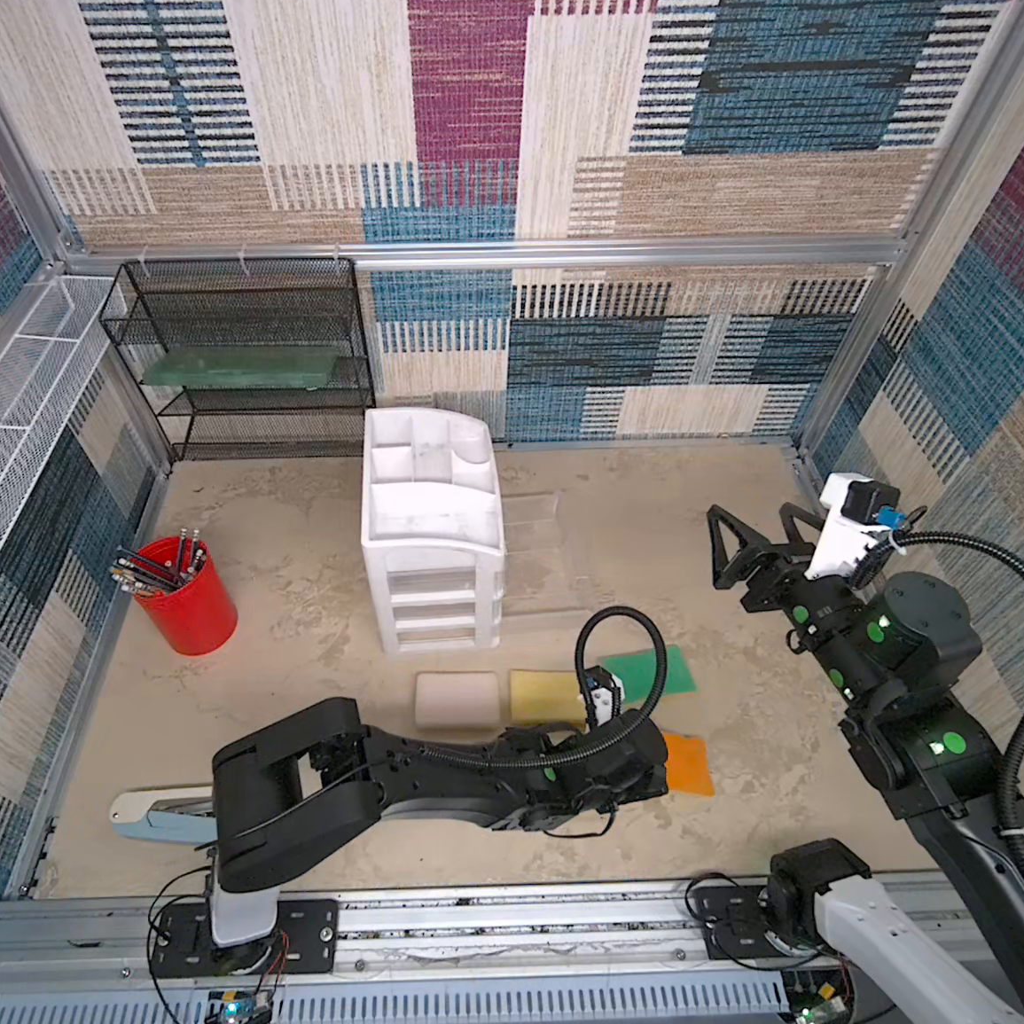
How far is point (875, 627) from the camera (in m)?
0.494
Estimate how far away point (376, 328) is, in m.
1.084
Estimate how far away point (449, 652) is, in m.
0.971
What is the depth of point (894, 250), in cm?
96.4
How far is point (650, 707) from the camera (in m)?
0.610
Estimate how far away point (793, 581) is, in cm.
58.6
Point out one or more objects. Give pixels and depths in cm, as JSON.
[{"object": "green board on shelf", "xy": [312, 371], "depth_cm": 95.1}]
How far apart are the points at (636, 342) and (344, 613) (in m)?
0.646
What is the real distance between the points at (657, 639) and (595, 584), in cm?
39.0
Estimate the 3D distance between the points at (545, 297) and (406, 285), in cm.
21.6
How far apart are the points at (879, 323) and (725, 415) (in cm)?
27.7
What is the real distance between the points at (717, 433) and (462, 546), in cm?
71.5
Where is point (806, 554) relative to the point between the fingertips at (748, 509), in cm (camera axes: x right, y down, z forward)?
1.0, 3.9, -9.3
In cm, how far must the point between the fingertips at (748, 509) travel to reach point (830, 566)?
10.4
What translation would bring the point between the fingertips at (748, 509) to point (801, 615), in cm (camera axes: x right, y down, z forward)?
0.7, 9.2, -8.8
